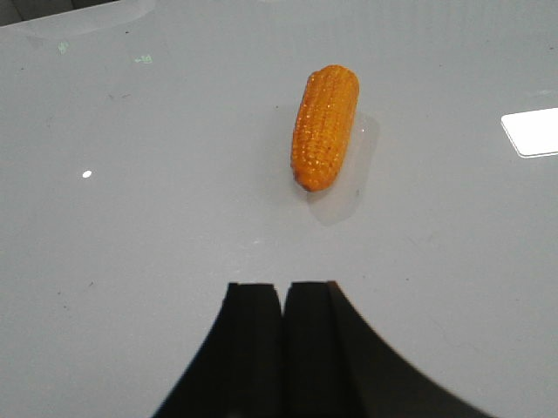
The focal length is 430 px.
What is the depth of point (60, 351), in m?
0.270
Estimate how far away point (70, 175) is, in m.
0.407
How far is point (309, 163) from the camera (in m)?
0.302
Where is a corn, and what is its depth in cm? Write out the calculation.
Pixel: (326, 127)
Opposite edges: (295, 122), (350, 133)
Size in the image = sqrt((350 - 295)^2 + (133 - 122)^2) = 56 px
Physical size ≈ 4.3 cm
Distance = focal length * physical size / size in the image = 430 * 4.3 / 56 = 33.0 cm
